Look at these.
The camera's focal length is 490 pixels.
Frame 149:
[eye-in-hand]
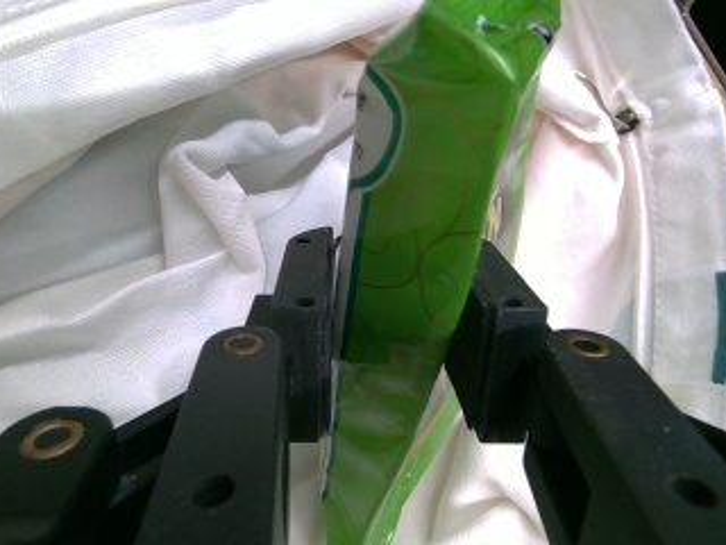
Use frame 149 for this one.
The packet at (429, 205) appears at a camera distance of 3.0 inches.
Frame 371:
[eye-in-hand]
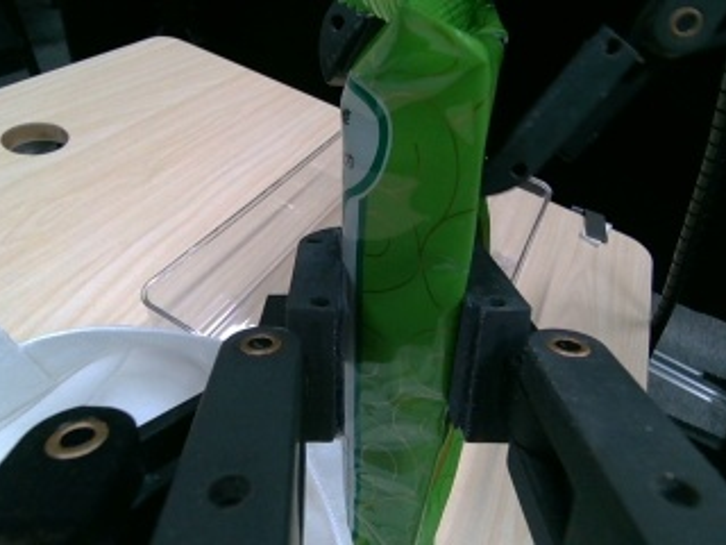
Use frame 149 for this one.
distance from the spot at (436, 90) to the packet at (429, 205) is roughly 0.7 inches
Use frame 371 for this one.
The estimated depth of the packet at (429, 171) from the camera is 3.0 inches.
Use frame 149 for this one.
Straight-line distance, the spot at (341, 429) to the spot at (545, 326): 1.8 inches.
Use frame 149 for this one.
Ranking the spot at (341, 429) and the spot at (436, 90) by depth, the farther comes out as the spot at (341, 429).
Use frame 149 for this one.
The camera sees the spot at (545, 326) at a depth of 3.2 inches.
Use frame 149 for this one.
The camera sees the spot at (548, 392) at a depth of 2.9 inches.
